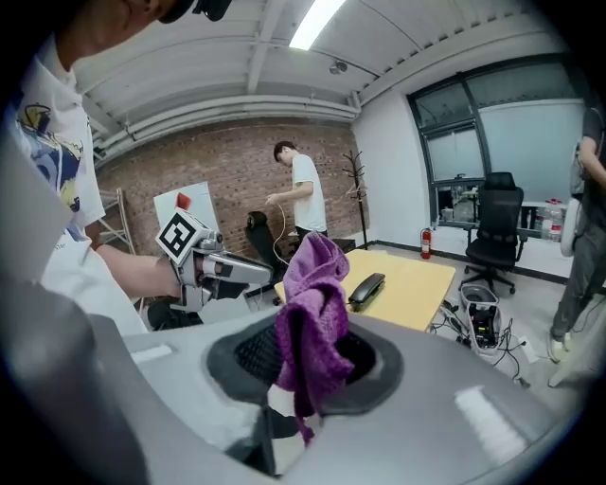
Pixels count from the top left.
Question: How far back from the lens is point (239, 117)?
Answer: 151.9 cm

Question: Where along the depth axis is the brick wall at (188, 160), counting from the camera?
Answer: 137.3 cm

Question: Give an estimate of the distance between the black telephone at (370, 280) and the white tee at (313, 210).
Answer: 76.1 cm

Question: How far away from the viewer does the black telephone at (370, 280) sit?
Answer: 44.8 cm

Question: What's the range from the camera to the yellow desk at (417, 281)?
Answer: 46.3 cm

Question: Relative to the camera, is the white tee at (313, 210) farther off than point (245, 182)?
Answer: no

